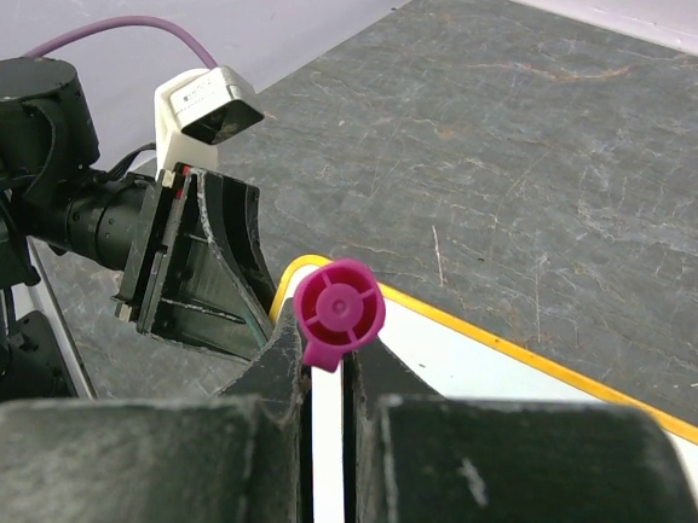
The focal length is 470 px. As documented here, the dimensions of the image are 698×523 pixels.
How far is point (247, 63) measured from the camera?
69.0 centimetres

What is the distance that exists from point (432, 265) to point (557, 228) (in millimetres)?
115

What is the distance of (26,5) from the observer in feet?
1.609

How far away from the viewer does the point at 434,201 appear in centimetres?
46.9

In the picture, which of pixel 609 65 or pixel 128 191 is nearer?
pixel 128 191

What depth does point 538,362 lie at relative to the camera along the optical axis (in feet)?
0.700

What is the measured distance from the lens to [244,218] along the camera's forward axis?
299mm

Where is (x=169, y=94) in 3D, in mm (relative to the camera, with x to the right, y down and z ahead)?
(-102, -95, 264)

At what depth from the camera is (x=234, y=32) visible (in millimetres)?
650

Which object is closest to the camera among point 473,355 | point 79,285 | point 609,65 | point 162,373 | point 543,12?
point 473,355

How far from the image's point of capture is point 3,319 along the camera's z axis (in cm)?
34.3

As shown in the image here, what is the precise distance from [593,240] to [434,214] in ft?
0.457

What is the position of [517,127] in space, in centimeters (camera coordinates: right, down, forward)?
(18.0, -14.4, 50.9)

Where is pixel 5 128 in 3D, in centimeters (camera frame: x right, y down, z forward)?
(-18.5, -7.2, 24.6)

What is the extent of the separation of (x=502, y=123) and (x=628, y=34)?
21.5 cm

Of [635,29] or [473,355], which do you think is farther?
[635,29]

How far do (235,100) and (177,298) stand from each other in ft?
0.384

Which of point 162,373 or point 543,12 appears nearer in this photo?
point 162,373

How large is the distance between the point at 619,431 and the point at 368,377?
0.064 m

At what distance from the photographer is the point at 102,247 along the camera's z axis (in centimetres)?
28.3

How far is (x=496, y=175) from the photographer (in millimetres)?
475

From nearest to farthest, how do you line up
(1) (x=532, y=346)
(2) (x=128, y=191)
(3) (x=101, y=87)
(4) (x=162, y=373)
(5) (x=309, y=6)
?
(2) (x=128, y=191) < (1) (x=532, y=346) < (4) (x=162, y=373) < (3) (x=101, y=87) < (5) (x=309, y=6)

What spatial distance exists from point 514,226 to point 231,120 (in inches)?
10.85
